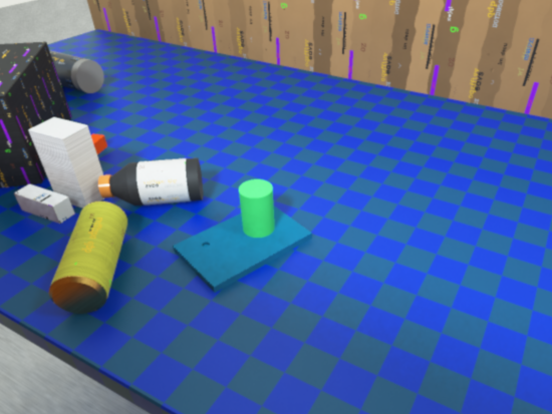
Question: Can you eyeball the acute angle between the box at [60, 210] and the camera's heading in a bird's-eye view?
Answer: 61°

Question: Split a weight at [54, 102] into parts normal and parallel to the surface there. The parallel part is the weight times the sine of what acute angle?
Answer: 90°

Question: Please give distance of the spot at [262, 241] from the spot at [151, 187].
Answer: 16.5 centimetres

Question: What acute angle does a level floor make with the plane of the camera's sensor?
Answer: 54°

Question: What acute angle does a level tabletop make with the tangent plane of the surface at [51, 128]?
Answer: 0°

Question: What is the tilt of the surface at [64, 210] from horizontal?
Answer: 90°

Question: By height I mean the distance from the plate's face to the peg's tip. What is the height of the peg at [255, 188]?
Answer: 5.8 centimetres

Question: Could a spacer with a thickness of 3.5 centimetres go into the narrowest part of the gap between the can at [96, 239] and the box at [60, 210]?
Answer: yep

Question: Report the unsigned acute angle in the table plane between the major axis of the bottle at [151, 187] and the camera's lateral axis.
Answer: 6°

